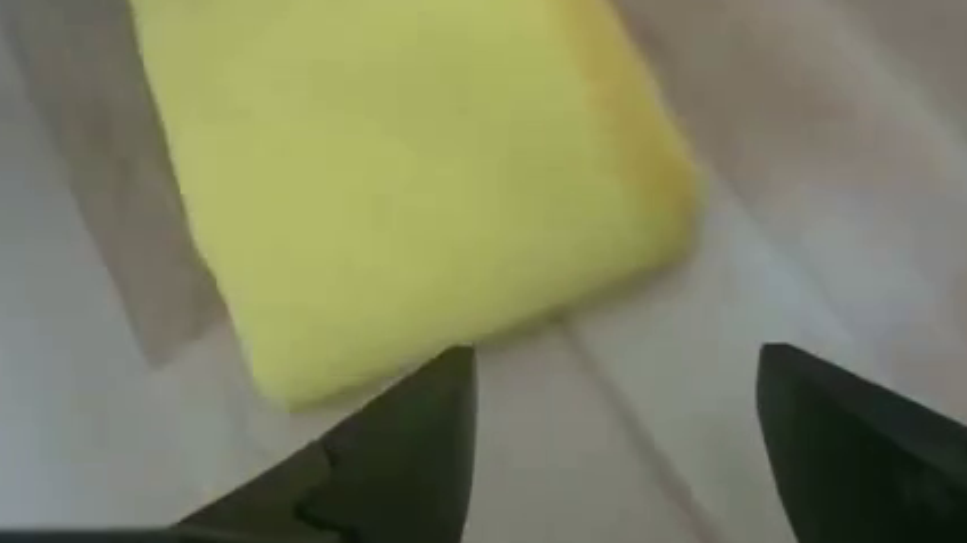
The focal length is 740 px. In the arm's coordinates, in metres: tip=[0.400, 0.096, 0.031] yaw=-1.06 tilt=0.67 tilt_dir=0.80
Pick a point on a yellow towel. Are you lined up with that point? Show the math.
Yellow towel: at (432, 151)
Spot straight below the gripper: (647, 393)
Error right in the picture ≈ -0.039 m
Error up in the picture ≈ 0.046 m
Picture right, in the arm's axes = (cos(yaw), sin(yaw)) = (cos(-1.06), sin(-1.06)) = (0.489, -0.872)
Picture up, in the arm's axes = (-sin(yaw), cos(yaw)) = (0.872, 0.489)
Move = error right · picture right + error up · picture up = -0.039 · (0.489, -0.872) + 0.046 · (0.872, 0.489) = (0.021, 0.057) m
New position = tip + move = (0.400, 0.096) + (0.021, 0.057) = (0.421, 0.153) m
Length of the move = √(0.021² + 0.057²) = 0.061 m
Lined up (within 0.02 m)? 0.061 ≥ 0.02, so no
